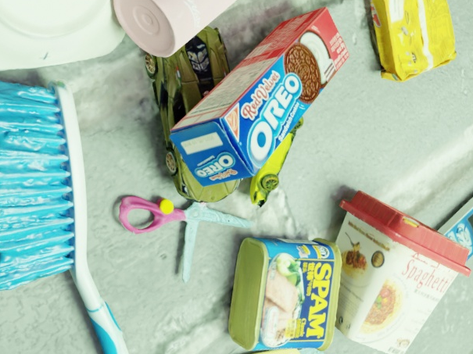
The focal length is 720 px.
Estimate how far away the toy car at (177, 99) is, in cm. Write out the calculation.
Opposite edges: (187, 42), (220, 199)
Real size ≈ 13.8 cm
Size in the image = √((220 − 187)² + (199 − 42)²) = 160 px
Depth = focal length × real size ÷ size in the image = 720 × 13.8 ÷ 160 = 62.1 cm
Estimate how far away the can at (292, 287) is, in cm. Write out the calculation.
Opposite edges: (284, 239), (284, 349)
Real size ≈ 10.2 cm
Size in the image = 349 − 239 = 110 px
Depth = focal length × real size ÷ size in the image = 720 × 10.2 ÷ 110 = 66.8 cm
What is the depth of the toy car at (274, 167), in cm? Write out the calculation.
Opposite edges: (302, 123), (249, 191)
Real size ≈ 8.0 cm
Size in the image = √((302 − 249)² + (191 − 123)²) = 86 px
Depth = focal length × real size ÷ size in the image = 720 × 8.0 ÷ 86 = 67.0 cm
